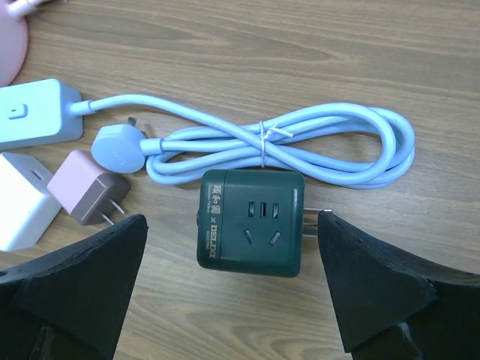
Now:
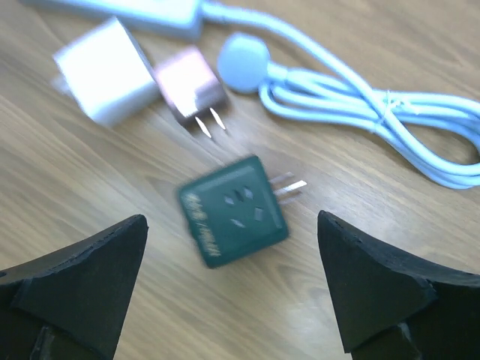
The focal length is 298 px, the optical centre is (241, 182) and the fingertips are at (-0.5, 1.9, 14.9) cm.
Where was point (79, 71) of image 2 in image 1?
out of view
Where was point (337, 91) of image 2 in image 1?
[214, 140]
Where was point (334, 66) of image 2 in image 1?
[199, 119]
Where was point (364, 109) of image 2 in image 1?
[244, 149]
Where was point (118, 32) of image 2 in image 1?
out of view
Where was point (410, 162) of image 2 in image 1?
[318, 179]
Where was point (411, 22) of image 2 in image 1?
[271, 37]
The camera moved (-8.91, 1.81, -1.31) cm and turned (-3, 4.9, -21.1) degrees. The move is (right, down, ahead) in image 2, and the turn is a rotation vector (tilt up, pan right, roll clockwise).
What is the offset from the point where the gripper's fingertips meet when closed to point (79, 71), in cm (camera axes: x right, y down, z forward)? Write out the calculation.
In image 1: out of view, so can't triangulate
Estimated depth ≈ 21.7 cm
Right of the camera ≈ -12.0 cm
Down from the camera ≈ -8.2 cm
Offset = (right, down, depth) - fingertips = (-12.0, -8.2, 21.7) - (-0.5, 1.9, 14.9) = (-11.5, -10.1, 6.8) cm
Between the fingers? no
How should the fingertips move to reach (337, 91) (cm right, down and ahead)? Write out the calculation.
In image 1: (214, 140)
Lens distortion: small
Corrected for the turn = (214, 140) rotated by (3, -4.9, 21.1) degrees = (208, 112)
Shift in x = 208 - 337 = -129 px
Pixels from centre = 208 - 241 = -33 px
Depth = (focal length × move right - pixels from centre × move ahead) / shift = (298 × (-8.91) - (-33) × (-1.31)) / (-129) = (-2655.18 - 43.23) / (-129) = -2698.41 / (-129) = 20.9 cm
Right of the camera = (x - centre x) × depth / focal length = (337 - 241) × 20.9 / 298 = 6.7 cm
Down from the camera = (y - centre y) × depth / focal length = (91 - 182) × 20.9 / 298 = -6.4 cm
Offset = (right, down, depth) - fingertips = (6.7, -6.4, 20.9) - (-0.5, 1.9, 14.9) = (7.2, -8.3, 6.0) cm
Between the fingers? no
